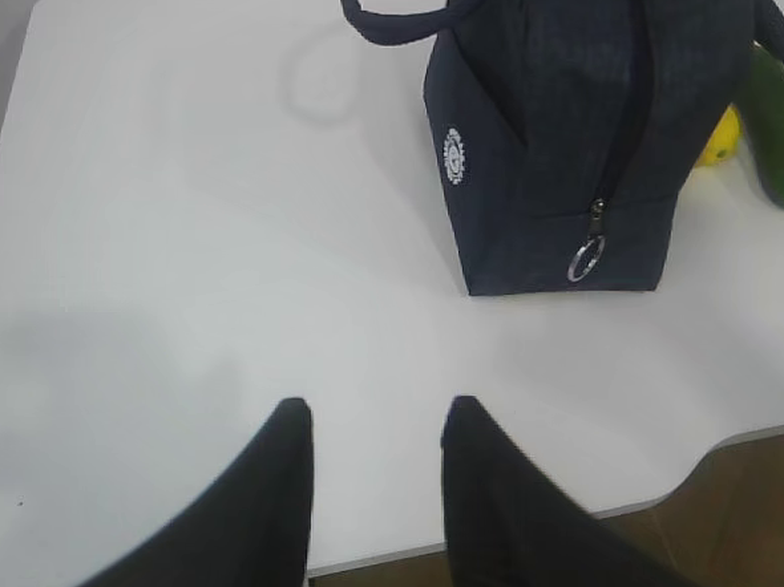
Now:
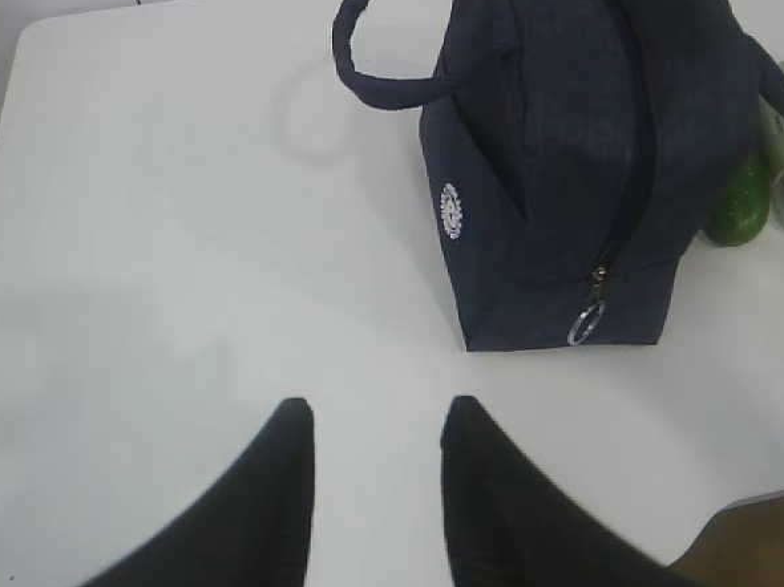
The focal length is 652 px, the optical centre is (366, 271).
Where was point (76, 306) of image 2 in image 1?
[85, 253]
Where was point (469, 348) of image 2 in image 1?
[471, 292]
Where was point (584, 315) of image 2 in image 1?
[583, 249]
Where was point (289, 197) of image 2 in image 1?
[294, 153]
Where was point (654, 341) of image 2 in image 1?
[653, 286]
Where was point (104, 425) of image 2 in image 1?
[112, 363]
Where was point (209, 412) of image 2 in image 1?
[215, 351]
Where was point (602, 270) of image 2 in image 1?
[601, 202]
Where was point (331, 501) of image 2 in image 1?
[334, 433]
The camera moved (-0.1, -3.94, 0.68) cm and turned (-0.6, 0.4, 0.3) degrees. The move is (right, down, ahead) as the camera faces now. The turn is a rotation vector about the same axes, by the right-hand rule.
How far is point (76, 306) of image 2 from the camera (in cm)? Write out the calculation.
Same point in image 1: (85, 253)
Lens distortion: small
With the camera's turn undone = (85, 253) rotated by (0.6, -0.4, -0.3) degrees = (79, 248)
Parallax in y = 248 - 306 = -58 px
Pixels from centre = 248 - 271 = -23 px
Depth = (focal length * move down - pixels from centre * move ahead) / parallax = (652 * (-3.94) - (-23) * 0.68) / (-58) = (-2568.88 - (-15.64)) / (-58) = -2553.24 / (-58) = 44.0 cm
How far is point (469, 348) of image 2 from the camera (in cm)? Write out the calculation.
Same point in image 1: (471, 292)
Lens distortion: small
With the camera's turn undone = (471, 292) rotated by (0.6, -0.4, -0.3) degrees = (466, 285)
Parallax in y = 285 - 348 = -63 px
Pixels from centre = 285 - 271 = 14 px
Depth = (focal length * move down - pixels from centre * move ahead) / parallax = (652 * (-3.94) - 14 * 0.68) / (-63) = (-2568.88 - 9.52) / (-63) = -2578.4 / (-63) = 40.9 cm
